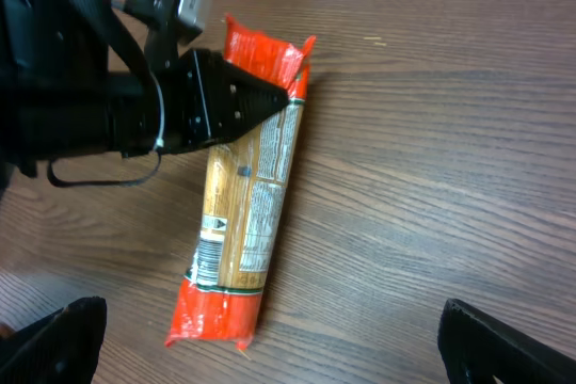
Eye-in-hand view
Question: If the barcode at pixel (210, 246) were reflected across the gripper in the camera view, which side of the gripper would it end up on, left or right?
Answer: right

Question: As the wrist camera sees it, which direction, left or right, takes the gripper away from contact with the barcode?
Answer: right

